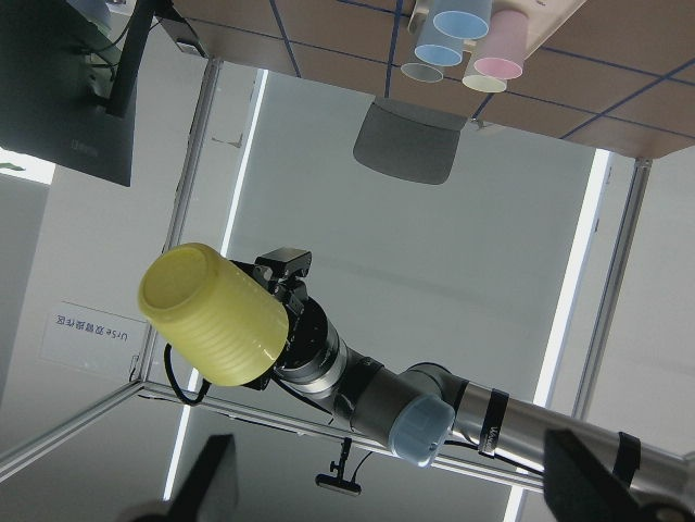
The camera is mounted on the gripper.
Q1. Which is farther out, the spot at column 554, row 352 or the spot at column 53, row 37?
A1. The spot at column 554, row 352.

Q2. Which is farther out, the spot at column 307, row 62 or the spot at column 17, row 50?
A2. The spot at column 307, row 62.

Q3. Which is farther out, the spot at column 592, row 19 or the spot at column 36, row 358?
A3. The spot at column 36, row 358.

Q4. Compute the depth of the spot at column 492, row 433 in camera coordinates. No need to be exact. Don't use digits.
A4. Sixty-three centimetres.

